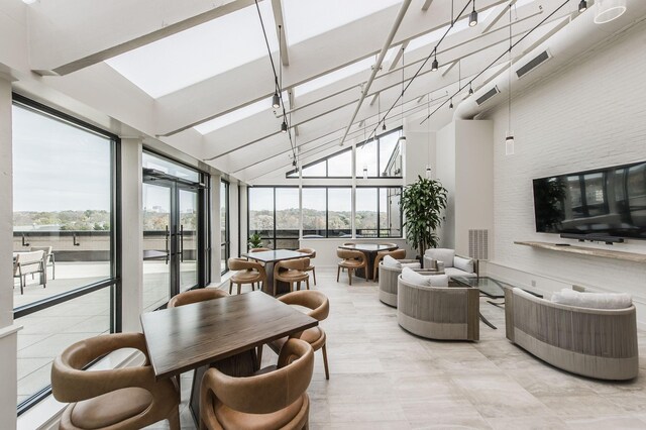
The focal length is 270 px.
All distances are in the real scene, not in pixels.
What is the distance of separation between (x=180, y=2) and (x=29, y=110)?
4.97 feet

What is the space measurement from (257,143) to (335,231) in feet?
13.1

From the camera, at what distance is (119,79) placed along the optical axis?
2.48 m

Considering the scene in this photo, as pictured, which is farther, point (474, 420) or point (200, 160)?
point (200, 160)

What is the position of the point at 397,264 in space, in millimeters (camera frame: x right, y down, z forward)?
(1313, 884, 4836)

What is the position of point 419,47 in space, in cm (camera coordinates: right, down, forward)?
(154, -267, 438)

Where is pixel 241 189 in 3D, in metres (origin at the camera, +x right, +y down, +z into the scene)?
(-2.53, -0.80, 8.52)

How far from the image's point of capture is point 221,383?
4.62ft

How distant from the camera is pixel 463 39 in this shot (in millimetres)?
4293

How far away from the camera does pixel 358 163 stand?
28.8ft

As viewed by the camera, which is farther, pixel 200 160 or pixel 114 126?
pixel 200 160

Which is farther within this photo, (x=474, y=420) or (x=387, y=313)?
(x=387, y=313)

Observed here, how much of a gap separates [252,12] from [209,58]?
0.70 meters

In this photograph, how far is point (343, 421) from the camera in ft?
7.04

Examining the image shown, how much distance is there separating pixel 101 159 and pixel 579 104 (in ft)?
22.6

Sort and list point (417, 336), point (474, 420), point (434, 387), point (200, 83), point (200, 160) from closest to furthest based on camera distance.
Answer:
1. point (474, 420)
2. point (434, 387)
3. point (200, 83)
4. point (417, 336)
5. point (200, 160)

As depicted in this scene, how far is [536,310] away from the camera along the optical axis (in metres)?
2.89

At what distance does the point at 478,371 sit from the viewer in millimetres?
2771

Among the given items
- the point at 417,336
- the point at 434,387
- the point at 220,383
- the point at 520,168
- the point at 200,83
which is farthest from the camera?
the point at 520,168

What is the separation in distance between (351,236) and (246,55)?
6.36m

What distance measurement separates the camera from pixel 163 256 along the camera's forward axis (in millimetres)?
4148

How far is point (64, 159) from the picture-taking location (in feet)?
8.27

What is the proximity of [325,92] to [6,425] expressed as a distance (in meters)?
4.70
